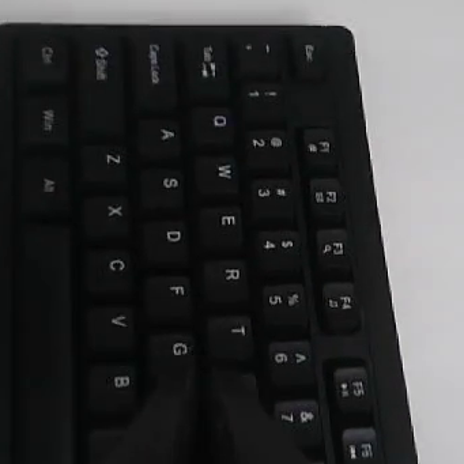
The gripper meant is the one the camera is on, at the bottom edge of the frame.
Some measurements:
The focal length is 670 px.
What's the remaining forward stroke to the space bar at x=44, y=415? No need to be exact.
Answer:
7 cm
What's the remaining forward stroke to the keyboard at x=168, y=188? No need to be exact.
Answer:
12 cm
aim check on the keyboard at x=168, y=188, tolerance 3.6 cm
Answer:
yes
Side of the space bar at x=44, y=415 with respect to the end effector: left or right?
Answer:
left
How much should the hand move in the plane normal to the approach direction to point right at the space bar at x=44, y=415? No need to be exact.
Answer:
5 cm left / 4 cm down
